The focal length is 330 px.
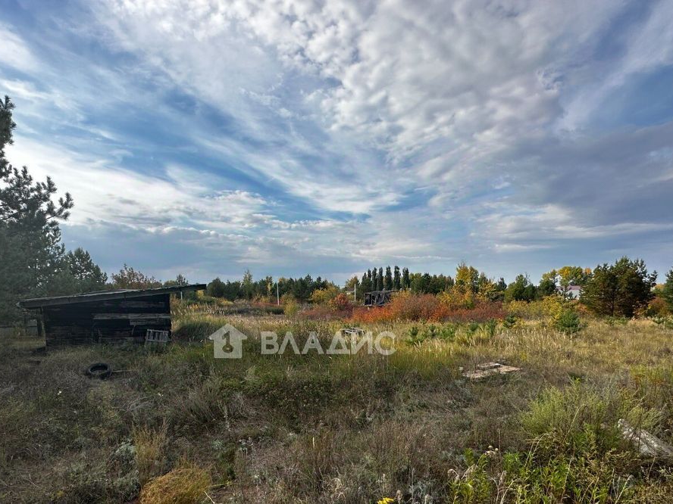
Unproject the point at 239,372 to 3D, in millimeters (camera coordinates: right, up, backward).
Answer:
(-1761, -2147, -5749)

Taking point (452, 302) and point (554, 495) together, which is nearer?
point (554, 495)

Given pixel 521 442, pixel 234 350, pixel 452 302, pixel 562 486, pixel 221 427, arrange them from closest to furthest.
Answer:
pixel 562 486, pixel 521 442, pixel 221 427, pixel 234 350, pixel 452 302

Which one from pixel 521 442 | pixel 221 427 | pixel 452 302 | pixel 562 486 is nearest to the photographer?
pixel 562 486

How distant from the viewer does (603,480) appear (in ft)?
8.93

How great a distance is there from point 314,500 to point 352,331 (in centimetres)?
651

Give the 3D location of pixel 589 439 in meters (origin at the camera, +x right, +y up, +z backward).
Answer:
(2.09, -1.58, -3.06)

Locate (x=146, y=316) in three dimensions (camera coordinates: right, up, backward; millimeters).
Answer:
(-5558, -1880, -9085)

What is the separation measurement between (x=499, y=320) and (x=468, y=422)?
11563mm

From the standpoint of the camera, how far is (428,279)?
122 feet

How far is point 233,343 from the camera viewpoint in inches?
313

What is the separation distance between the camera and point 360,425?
411cm

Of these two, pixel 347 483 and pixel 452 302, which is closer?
pixel 347 483

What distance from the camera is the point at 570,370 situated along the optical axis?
20.4 feet

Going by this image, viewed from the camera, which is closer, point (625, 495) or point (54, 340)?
point (625, 495)

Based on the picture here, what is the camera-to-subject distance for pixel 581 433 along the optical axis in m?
3.25

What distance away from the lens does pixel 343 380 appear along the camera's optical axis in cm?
549

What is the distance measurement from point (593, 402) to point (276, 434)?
3.32 m

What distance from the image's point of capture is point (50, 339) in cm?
816

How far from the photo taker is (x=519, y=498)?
2.35m

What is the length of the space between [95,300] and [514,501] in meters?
9.97

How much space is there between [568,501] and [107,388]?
562 cm

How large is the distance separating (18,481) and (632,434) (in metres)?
5.45
